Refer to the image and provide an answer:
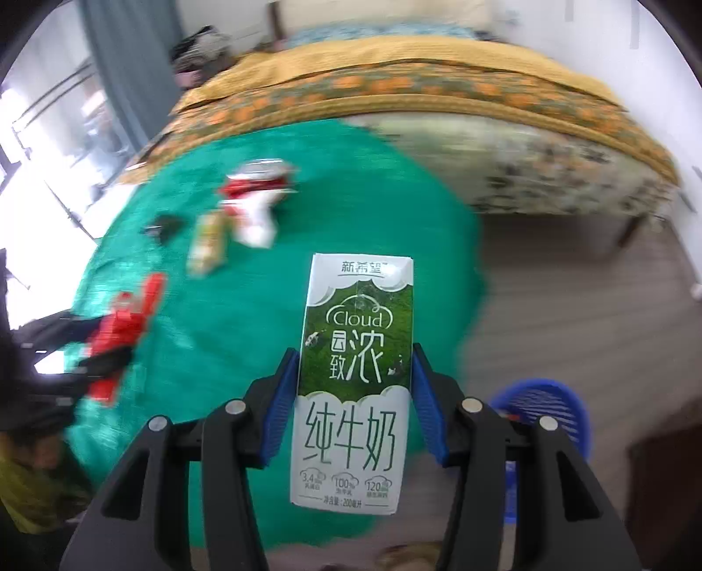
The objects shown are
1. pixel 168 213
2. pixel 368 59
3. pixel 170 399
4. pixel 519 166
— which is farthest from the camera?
pixel 368 59

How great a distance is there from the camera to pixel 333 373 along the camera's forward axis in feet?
0.34

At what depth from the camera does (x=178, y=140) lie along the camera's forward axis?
467 mm

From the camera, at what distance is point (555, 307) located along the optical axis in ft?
2.16

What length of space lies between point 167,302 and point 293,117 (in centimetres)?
42.7

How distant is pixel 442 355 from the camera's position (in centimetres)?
20.0

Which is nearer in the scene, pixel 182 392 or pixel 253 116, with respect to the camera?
pixel 182 392

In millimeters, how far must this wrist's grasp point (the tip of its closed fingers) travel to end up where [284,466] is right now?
114

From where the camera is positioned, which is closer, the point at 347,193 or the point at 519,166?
the point at 347,193

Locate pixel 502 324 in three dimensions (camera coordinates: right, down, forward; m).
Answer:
(0.423, 0.097, 0.668)

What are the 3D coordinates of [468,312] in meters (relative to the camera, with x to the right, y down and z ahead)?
(0.105, 0.021, 0.225)

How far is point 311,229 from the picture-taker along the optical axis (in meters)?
0.28

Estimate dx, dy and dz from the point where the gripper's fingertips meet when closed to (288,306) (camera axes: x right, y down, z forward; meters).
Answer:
(-0.057, -0.021, 0.108)

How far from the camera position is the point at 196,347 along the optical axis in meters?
0.23

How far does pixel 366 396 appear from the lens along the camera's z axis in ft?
0.32

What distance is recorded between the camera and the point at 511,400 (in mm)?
442

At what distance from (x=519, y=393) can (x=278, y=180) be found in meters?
0.47

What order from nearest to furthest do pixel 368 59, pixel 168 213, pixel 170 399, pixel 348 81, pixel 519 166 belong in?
pixel 170 399 → pixel 168 213 → pixel 348 81 → pixel 519 166 → pixel 368 59

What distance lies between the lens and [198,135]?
1.527 feet

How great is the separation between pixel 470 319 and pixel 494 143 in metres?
0.46

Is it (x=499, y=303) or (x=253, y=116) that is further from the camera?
(x=499, y=303)

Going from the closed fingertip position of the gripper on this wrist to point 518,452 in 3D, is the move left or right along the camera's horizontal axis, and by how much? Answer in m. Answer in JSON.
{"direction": "right", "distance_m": 0.048}

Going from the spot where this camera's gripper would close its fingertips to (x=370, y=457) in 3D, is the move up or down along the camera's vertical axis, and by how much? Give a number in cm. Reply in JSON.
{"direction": "down", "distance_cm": 2.8}

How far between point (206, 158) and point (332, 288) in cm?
48.6

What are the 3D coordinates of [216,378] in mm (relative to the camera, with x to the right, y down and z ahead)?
(-120, 79, 208)

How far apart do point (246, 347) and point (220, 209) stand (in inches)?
7.47

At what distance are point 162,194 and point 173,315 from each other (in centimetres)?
30.7
